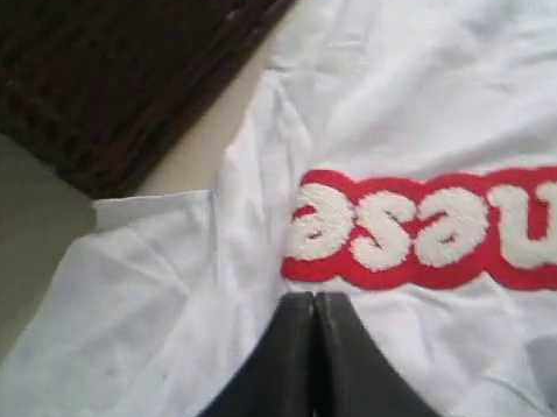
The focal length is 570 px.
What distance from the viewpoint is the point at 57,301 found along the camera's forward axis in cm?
40.7

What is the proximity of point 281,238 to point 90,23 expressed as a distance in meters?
0.165

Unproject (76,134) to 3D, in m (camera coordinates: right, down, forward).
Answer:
(-0.124, -0.046, 0.361)

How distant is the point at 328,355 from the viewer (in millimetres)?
91

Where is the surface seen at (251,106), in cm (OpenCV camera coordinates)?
(-1.9, -7.1, 39.9)

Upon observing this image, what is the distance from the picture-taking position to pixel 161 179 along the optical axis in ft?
1.359

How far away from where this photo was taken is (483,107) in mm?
316

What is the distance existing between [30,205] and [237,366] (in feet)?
0.826

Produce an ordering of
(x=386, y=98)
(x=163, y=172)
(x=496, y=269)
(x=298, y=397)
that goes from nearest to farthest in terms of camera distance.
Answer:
(x=298, y=397)
(x=496, y=269)
(x=386, y=98)
(x=163, y=172)

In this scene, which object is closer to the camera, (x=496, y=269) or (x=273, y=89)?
(x=496, y=269)

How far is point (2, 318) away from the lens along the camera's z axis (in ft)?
1.395

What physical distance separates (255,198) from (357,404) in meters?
0.283

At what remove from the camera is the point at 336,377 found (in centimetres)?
8.4

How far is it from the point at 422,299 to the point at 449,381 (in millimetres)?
41

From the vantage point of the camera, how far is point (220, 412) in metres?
0.076

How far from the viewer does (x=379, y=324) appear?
0.281m

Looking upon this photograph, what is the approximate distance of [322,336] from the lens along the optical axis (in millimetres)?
97

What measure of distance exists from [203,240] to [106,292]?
0.077 metres

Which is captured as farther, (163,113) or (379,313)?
(163,113)

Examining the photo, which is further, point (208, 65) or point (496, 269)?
point (208, 65)

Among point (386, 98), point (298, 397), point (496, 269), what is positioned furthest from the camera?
point (386, 98)

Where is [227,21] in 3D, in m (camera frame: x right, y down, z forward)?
(-0.036, -0.132, 0.402)

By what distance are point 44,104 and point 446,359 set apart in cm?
25.8
